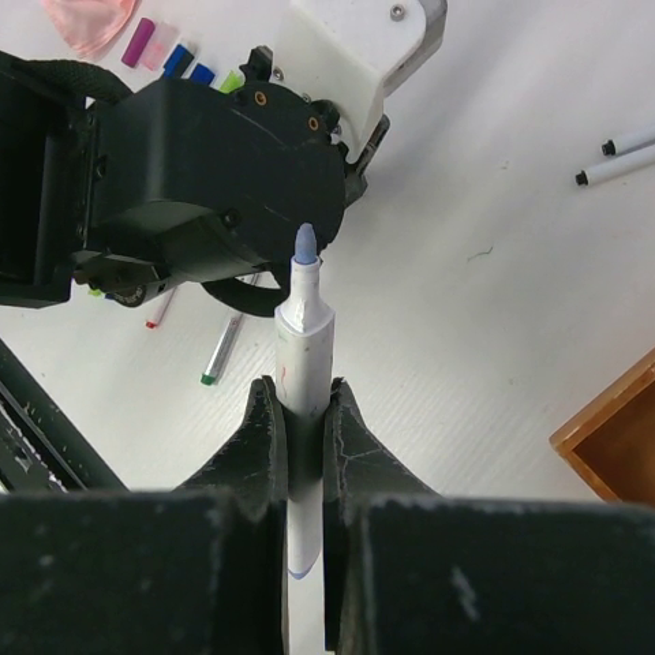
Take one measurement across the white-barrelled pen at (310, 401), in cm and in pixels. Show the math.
True size ≈ 1.1 cm
Edges: (280, 401), (329, 401)
Size in the image = 329 − 280 = 49 px
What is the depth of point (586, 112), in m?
0.330
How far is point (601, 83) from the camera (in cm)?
32.9
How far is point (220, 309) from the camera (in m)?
0.409
